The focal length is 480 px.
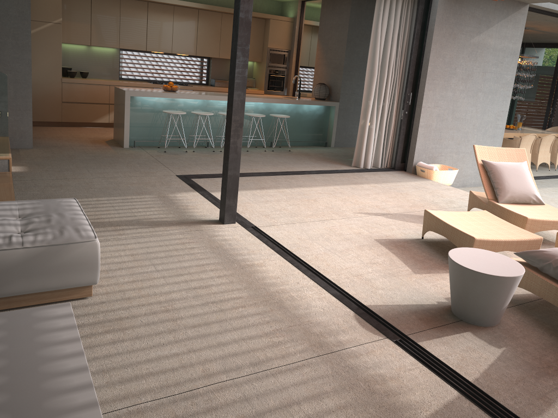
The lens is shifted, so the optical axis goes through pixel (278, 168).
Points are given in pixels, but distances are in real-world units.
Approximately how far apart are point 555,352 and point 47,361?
2.79 metres

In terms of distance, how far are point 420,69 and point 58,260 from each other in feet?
21.0

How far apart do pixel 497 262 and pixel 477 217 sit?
5.00 feet

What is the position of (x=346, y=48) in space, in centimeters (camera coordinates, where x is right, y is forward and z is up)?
(131, 929, 232)

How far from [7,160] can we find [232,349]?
4.31 metres

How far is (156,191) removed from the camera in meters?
5.40

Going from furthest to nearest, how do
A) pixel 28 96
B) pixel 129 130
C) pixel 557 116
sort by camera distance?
pixel 557 116 > pixel 129 130 > pixel 28 96

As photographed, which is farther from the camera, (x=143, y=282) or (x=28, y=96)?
(x=28, y=96)

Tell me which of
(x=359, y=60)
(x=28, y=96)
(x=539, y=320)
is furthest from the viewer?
(x=359, y=60)

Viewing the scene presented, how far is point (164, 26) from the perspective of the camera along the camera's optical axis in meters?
9.72

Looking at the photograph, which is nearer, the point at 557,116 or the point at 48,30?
the point at 48,30

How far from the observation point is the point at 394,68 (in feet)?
25.3

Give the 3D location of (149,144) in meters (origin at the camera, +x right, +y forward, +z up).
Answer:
(-2.15, 7.97, 0.40)

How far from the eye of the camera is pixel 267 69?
35.5 ft

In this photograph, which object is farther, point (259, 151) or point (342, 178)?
point (259, 151)

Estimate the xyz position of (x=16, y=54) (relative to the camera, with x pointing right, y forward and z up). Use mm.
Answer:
(-3605, 6602, 1571)

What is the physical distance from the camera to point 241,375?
2381mm

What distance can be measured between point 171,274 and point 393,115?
5417 millimetres

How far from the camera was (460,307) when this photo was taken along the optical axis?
10.4 ft

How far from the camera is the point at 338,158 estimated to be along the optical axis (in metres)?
8.53

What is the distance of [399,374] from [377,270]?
1382 mm

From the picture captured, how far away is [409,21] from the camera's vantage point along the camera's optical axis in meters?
7.62

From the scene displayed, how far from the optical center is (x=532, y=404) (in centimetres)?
240
